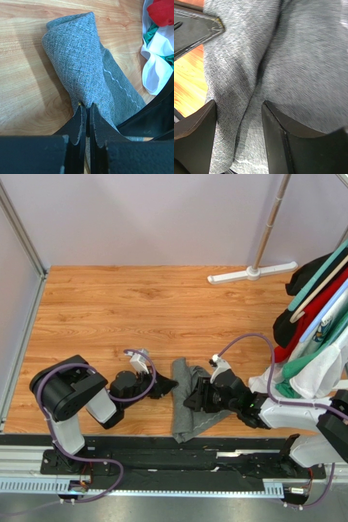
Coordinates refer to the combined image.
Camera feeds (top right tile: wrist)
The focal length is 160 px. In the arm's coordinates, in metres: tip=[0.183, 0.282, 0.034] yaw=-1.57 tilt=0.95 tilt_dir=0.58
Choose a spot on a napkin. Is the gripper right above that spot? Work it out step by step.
Napkin: at (312, 54)
Going straight down, the gripper lands at: (238, 104)
Offset right in the picture ~ 0.060 m
Offset up in the picture ~ 0.045 m
Picture right, in the arm's axes = (cos(yaw), sin(yaw)) = (cos(-1.57), sin(-1.57)) = (0.001, -1.000)
Picture up, in the arm's axes = (-sin(yaw), cos(yaw)) = (1.000, 0.001)
Move = offset right * picture right + offset up * picture up = 0.060 * (0.001, -1.000) + 0.045 * (1.000, 0.001) = (0.045, -0.060) m
Target = tip + move = (0.183, 0.282) + (0.045, -0.060) = (0.228, 0.222) m
Length of the move = sqrt(0.045**2 + (-0.060)**2) = 0.075 m
Lined up (within 0.02 m)? 0.075 >= 0.02, so no
